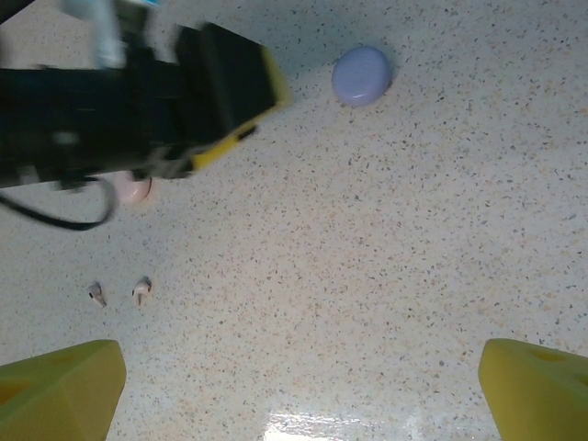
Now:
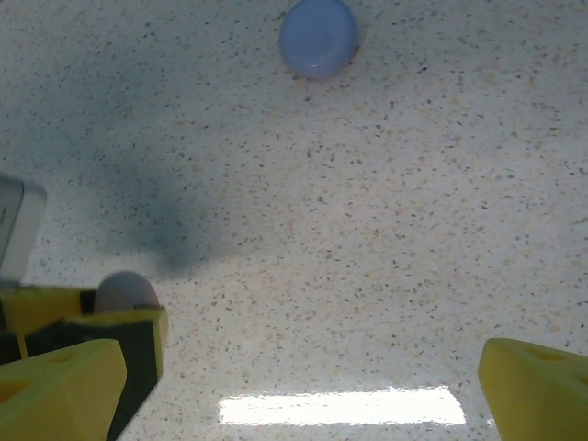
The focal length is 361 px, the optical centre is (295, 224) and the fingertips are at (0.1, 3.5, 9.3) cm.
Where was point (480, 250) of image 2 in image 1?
[483, 240]
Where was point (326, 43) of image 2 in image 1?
[366, 80]
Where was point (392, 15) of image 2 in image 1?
[418, 59]
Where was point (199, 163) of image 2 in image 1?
[267, 169]
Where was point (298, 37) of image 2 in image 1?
[345, 76]
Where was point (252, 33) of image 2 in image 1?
[312, 74]
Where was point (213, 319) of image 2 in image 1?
[267, 290]
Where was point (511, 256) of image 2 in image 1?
[509, 245]
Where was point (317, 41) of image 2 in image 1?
[359, 79]
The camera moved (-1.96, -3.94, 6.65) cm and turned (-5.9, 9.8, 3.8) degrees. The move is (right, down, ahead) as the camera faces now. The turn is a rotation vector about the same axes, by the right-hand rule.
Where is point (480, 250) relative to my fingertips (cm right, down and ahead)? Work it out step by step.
Same point in image 1: (483, 240)
Lens distortion: small
Without the rotation = (483, 240) rotated by (5.9, -9.8, -3.8) degrees = (410, 193)
Disparity in x = 410 - 480 = -70 px
Pixels from centre = 410 - 295 = 115 px
Depth = (focal length · move right - pixels from centre · move ahead) / disparity = (361 · (-1.96) - 115 · 6.65) / (-70) = (-707.56 - 764.75) / (-70) = -1472.31 / (-70) = 21.0 cm
Right of the camera = (x - centre x) · depth / focal length = (480 - 295) · 21.0 / 361 = 10.8 cm
Down from the camera = (y - centre y) · depth / focal length = (250 - 224) · 21.0 / 361 = 1.5 cm
Offset = (right, down, depth) - fingertips = (10.8, 1.5, 21.0) - (0.1, 3.5, 9.3) = (10.7, -2.0, 11.7) cm
Would closing now pinch that exact spot? no
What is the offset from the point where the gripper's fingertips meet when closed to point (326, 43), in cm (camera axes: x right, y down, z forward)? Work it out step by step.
Same point in image 1: (366, 80)
Lens distortion: small
Without the rotation = (366, 80) rotated by (5.9, -9.8, -3.8) degrees = (294, 35)
Disparity in x = 294 - 326 = -32 px
Pixels from centre = 294 - 295 = -1 px
Depth = (focal length · move right - pixels from centre · move ahead) / disparity = (361 · (-1.96) - (-1) · 6.65) / (-32) = (-707.56 - (-6.65)) / (-32) = -700.91 / (-32) = 21.9 cm
Right of the camera = (x - centre x) · depth / focal length = (326 - 295) · 21.9 / 361 = 1.9 cm
Down from the camera = (y - centre y) · depth / focal length = (43 - 224) · 21.9 / 361 = -11.0 cm
Offset = (right, down, depth) - fingertips = (1.9, -11.0, 21.9) - (0.1, 3.5, 9.3) = (1.8, -14.5, 12.6) cm
Would closing now pinch that exact spot? no
